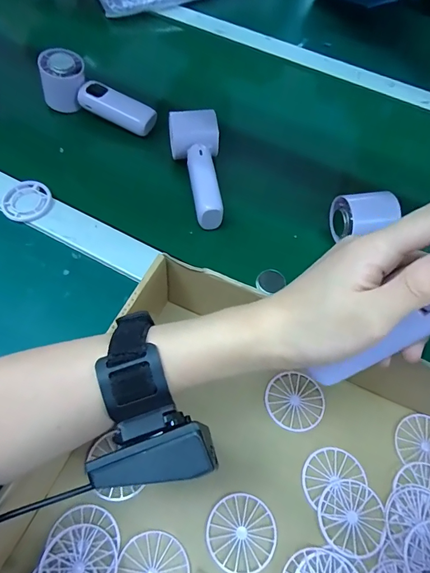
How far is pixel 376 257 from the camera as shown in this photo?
0.656 ft

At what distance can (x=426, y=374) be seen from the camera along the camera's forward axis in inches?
13.58

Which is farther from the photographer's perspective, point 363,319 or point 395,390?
point 395,390

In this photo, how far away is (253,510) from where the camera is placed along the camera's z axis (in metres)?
0.295

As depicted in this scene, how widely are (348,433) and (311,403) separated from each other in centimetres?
5.9

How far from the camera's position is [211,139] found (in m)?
0.464

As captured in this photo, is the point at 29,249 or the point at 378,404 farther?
the point at 29,249

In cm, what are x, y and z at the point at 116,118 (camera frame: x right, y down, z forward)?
(-12.6, -21.5, 50.2)

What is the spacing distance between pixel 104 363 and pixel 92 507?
0.473 ft

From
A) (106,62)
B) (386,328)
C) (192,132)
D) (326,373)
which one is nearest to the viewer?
(386,328)

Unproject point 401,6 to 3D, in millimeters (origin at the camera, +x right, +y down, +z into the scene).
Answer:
(330, -495, 695)

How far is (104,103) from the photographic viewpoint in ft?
1.641

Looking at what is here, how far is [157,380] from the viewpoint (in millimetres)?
215

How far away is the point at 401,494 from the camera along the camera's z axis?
300mm

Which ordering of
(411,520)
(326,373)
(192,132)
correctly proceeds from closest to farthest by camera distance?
(326,373)
(411,520)
(192,132)

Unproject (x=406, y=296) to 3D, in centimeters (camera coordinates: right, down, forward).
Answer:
(9.1, 0.5, 18.7)

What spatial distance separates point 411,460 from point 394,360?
0.084m

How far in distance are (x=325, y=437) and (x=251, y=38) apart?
2.016 feet

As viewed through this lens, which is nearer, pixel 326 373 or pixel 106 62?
pixel 326 373

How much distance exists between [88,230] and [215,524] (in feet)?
0.994

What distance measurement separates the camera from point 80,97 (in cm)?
50.1

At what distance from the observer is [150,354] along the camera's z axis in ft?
0.714

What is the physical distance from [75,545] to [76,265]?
0.814 feet
